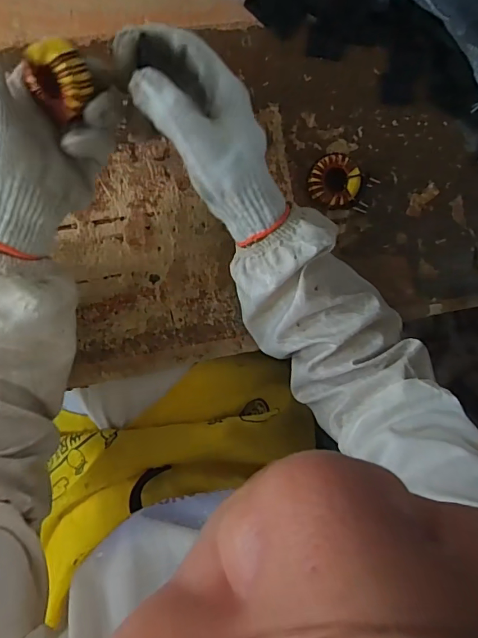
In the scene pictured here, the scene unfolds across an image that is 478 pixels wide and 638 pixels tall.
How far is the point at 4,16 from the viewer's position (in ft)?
1.241

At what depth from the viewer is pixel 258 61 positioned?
1.376 ft

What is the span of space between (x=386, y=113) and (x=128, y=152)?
256 mm

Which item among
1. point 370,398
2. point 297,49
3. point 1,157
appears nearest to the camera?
point 1,157

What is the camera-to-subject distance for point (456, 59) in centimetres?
42.9

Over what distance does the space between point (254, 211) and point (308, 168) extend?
0.432 feet

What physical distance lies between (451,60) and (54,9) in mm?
375

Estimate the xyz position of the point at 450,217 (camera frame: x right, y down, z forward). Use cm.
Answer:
(21.8, -10.5, 46.0)

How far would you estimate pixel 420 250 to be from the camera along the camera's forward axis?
0.458 meters

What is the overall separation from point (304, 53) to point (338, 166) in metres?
0.120

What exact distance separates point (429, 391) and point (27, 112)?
0.359 m

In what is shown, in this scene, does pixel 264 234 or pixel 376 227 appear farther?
pixel 376 227

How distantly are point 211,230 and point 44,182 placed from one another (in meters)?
0.160

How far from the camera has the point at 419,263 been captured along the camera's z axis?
1.512 feet

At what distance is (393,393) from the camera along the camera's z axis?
0.362 meters

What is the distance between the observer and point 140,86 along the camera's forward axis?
27.2cm

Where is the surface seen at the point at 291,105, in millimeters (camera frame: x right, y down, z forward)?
(50, -206, 425)

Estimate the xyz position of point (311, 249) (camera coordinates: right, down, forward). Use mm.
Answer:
(54, -53, 335)

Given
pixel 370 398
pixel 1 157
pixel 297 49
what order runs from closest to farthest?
1. pixel 1 157
2. pixel 370 398
3. pixel 297 49

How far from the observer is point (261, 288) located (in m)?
0.360

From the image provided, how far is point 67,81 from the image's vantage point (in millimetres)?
275

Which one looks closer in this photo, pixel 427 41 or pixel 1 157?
pixel 1 157

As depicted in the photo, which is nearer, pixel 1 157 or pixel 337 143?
pixel 1 157
